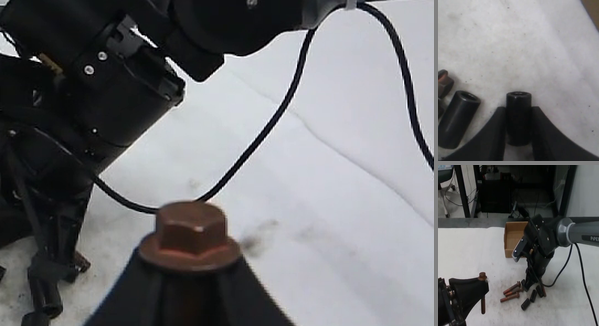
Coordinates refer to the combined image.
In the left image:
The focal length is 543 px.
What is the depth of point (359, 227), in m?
0.67
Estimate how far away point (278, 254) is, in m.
0.55
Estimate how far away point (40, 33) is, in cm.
29.4
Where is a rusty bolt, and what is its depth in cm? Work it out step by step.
Pixel: (189, 233)
Endpoints: (150, 235), (232, 239)
Size in pixels = √((232 - 150)² + (239 - 235)²) = 82 px
Real size ≈ 1.7 cm
Depth = focal length · real size / size in pixels = 543 · 1.7 / 82 = 11.3 cm
